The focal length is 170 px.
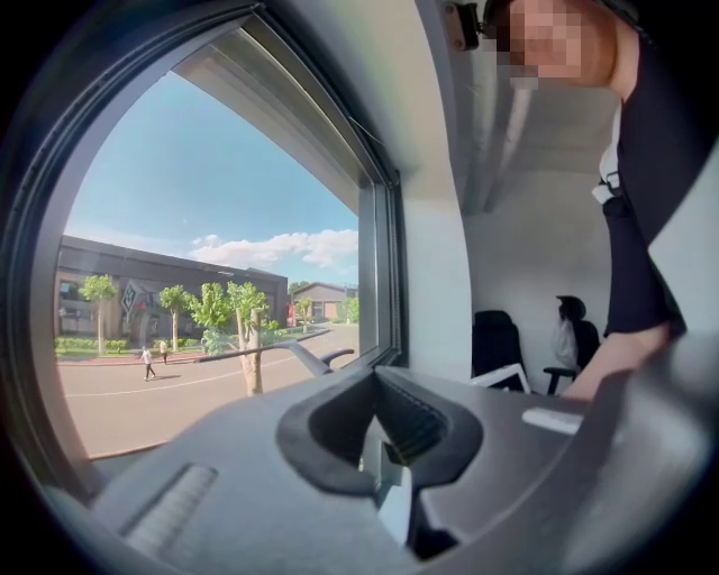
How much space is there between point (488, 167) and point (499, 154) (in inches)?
5.44

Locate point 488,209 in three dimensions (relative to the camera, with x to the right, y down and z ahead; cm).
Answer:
(115.3, -73.1, 135.7)

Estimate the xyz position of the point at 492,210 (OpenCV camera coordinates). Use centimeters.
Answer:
(121.2, -73.0, 136.1)

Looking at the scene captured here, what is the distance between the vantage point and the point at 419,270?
0.692 meters

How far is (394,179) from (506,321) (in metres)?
1.412

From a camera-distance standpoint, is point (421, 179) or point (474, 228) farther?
point (474, 228)

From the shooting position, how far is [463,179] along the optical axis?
3.362 ft

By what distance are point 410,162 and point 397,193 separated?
0.575ft

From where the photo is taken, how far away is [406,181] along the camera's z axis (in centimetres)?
76.1

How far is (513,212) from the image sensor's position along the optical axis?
1276mm

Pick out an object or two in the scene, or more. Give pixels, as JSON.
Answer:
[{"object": "squeegee blade", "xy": [243, 353]}]

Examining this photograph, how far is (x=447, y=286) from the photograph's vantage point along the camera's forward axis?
635 mm

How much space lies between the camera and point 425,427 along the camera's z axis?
0.061m

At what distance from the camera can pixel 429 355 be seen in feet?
2.087

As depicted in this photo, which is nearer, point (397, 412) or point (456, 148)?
point (397, 412)

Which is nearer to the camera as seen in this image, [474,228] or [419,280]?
[419,280]

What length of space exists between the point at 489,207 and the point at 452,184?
1035 mm

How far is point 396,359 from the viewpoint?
58.1cm
